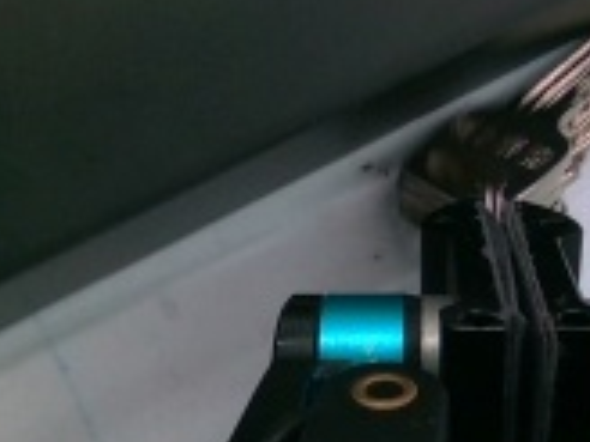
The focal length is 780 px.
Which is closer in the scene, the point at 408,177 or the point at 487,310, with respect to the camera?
the point at 487,310

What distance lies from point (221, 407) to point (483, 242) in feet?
0.184

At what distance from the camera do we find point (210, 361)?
0.426 ft

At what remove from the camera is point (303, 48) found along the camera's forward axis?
0.448 ft

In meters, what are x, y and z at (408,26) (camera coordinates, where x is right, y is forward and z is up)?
(0.020, 0.135, 0.034)

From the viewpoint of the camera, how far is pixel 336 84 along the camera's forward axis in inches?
5.32

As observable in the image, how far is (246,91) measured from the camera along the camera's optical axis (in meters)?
0.136

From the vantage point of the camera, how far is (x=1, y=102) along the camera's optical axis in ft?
0.459

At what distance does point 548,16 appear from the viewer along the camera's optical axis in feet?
0.362

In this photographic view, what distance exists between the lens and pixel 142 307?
0.433 ft

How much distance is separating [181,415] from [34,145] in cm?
5.1

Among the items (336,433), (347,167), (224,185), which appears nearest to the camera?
(336,433)

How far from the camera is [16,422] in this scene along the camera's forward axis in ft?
0.430

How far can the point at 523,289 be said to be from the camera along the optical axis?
8.5 cm

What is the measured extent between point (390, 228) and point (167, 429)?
48 mm

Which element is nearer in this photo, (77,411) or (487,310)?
(487,310)

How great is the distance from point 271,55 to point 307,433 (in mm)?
85

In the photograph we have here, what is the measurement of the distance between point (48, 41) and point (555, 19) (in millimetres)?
85

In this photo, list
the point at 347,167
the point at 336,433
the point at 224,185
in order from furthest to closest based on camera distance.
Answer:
the point at 347,167 > the point at 224,185 > the point at 336,433

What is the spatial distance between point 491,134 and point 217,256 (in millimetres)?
51

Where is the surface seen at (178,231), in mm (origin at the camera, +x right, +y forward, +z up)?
(-18, 126, -2)

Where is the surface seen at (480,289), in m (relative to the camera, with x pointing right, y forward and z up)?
(0.021, 0.085, -0.008)
